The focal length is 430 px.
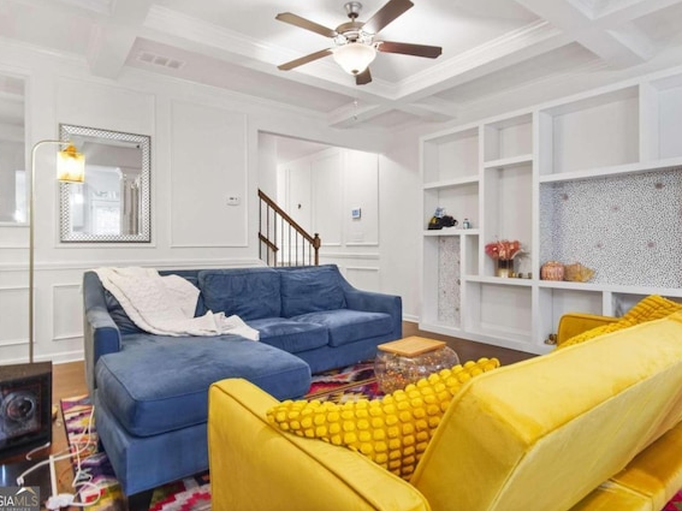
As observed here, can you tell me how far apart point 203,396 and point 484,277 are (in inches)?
131

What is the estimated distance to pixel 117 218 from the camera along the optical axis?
3.98 m

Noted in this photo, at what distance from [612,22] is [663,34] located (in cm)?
87

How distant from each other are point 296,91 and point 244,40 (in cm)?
123

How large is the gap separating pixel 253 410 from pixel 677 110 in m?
4.09

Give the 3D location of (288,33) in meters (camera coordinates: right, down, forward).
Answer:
(-0.42, -1.76, 3.40)

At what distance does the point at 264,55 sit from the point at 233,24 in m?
0.38

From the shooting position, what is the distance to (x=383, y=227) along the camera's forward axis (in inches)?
239

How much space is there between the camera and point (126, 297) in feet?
9.40

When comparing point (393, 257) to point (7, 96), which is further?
point (393, 257)

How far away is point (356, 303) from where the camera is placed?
4.00m

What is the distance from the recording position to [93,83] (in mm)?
3848

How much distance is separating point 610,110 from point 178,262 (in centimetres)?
429

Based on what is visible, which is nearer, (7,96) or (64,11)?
(64,11)

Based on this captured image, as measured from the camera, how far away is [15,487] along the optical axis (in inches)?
70.5

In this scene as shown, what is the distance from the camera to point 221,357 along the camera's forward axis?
7.08 ft

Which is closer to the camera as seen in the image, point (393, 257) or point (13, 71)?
point (13, 71)

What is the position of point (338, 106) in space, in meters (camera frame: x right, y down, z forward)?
(-0.03, -1.79, 5.16)

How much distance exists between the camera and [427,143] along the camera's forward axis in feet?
16.9

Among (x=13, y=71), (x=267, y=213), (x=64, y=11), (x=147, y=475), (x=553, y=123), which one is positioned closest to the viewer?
(x=147, y=475)

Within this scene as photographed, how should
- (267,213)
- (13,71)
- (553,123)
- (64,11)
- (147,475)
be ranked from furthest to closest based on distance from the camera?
(267,213), (553,123), (13,71), (64,11), (147,475)

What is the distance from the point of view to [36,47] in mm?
3557

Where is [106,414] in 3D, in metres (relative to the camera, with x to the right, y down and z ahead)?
(-1.05, 0.71, 1.95)
